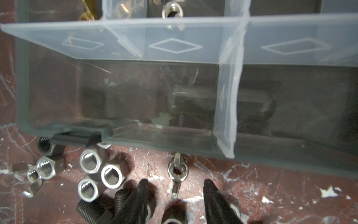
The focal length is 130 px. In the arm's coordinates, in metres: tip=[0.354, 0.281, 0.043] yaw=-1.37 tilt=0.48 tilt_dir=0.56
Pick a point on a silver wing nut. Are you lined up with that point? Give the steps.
Silver wing nut: pixel (176, 170)
Going straight down, the gripper lands at: (179, 165)
Offset right in the picture ≈ -0.003 m
Offset up in the picture ≈ -0.005 m
Picture right, in the arm's axes = (cos(yaw), sin(yaw)) = (cos(-1.37), sin(-1.37)) = (0.199, -0.980)
Picture up, in the arm's axes = (-sin(yaw), cos(yaw)) = (0.980, 0.199)
Move = offset right × picture right + offset up × picture up = -0.003 × (0.199, -0.980) + (-0.005) × (0.980, 0.199) = (-0.005, 0.002) m
Target = tip + move = (0.354, 0.281) + (-0.005, 0.002) = (0.349, 0.283) m
Length of the move = √((-0.005)² + 0.002²) = 0.005 m
Lined up (within 0.02 m)? 0.005 < 0.02, so yes
